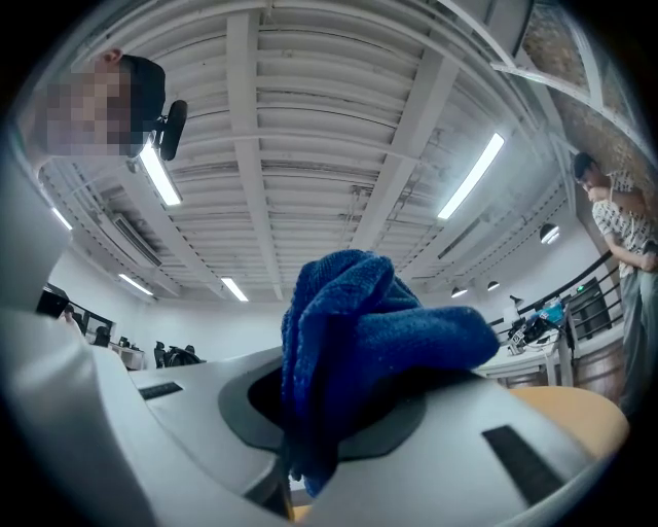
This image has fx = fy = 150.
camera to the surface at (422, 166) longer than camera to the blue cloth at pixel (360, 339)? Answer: Yes
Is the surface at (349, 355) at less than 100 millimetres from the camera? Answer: Yes
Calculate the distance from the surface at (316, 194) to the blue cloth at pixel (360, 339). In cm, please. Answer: Roughly 200.0 centimetres in a straight line.
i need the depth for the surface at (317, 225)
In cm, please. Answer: Around 232.3 centimetres.
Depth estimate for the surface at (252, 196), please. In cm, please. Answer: The camera is 154.3 centimetres from the surface at (252, 196).
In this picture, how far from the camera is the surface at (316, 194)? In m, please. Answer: I'd estimate 1.850 metres.
